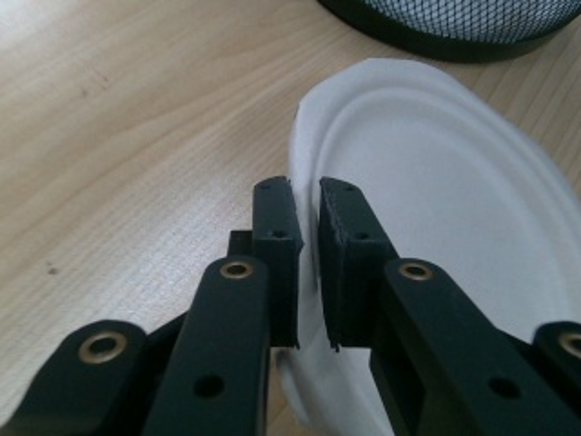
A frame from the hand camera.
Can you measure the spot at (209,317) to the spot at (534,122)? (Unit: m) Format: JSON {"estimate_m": 0.214}
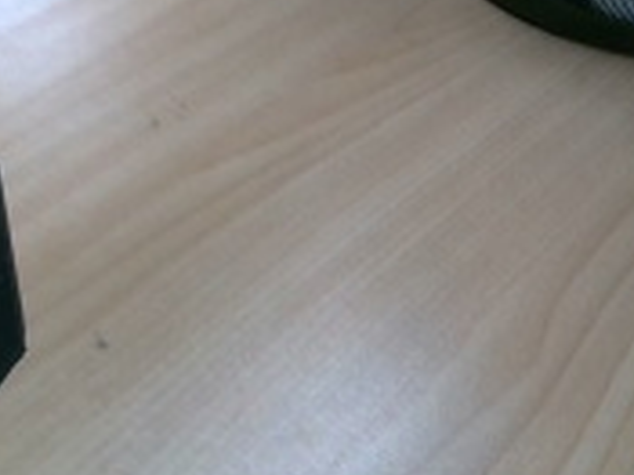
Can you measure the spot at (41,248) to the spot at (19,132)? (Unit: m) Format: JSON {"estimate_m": 0.049}
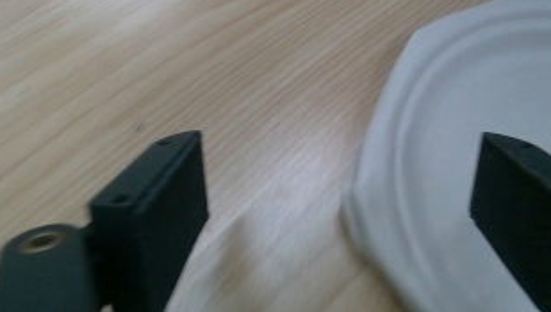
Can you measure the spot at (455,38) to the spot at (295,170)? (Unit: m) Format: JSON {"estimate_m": 0.088}
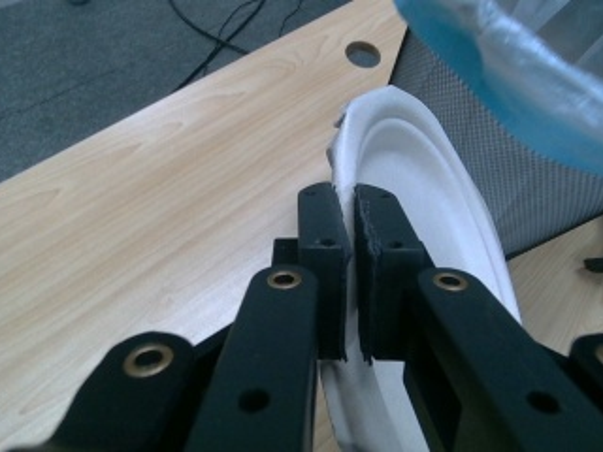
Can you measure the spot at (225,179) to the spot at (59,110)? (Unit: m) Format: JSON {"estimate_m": 1.029}
